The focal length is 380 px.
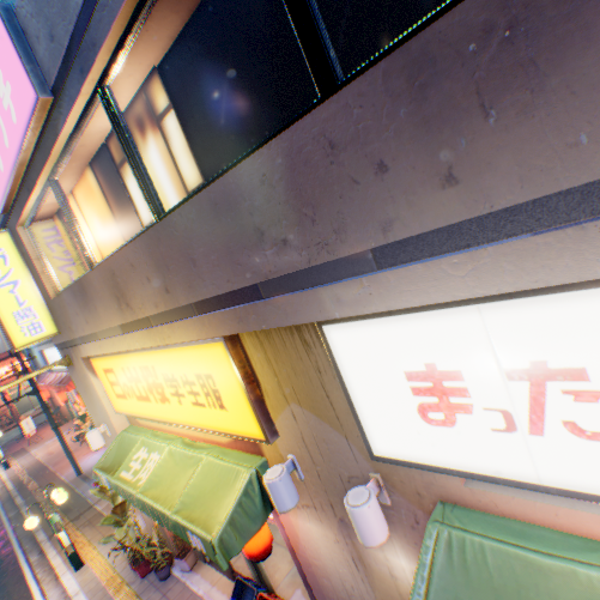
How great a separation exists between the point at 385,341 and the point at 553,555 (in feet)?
5.64

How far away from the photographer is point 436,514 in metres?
3.19

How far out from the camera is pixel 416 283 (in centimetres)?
231

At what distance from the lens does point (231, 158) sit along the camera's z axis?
395 centimetres

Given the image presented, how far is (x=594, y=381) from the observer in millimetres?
1972

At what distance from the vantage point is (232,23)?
10.7ft

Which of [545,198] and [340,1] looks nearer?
[545,198]

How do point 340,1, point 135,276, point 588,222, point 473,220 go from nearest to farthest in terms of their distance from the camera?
1. point 588,222
2. point 473,220
3. point 340,1
4. point 135,276

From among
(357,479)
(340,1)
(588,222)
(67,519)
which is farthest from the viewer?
(67,519)

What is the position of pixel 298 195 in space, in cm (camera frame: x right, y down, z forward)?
(0, -74, 267)

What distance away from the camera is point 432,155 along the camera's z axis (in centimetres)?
194

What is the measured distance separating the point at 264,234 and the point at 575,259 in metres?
2.09

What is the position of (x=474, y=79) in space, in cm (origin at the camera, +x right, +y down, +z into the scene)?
(81, -102, 168)

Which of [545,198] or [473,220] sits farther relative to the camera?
[473,220]

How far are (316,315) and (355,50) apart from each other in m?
1.97

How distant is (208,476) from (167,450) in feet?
5.07

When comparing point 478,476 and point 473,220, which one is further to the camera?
point 478,476

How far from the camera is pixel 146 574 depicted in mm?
9626

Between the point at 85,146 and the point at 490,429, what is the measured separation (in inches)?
240

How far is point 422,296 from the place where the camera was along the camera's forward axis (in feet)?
7.62

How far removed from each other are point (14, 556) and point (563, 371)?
17.7 meters

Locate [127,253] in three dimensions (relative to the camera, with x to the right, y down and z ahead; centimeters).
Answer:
(-219, -61, 495)

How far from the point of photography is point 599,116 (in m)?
1.45
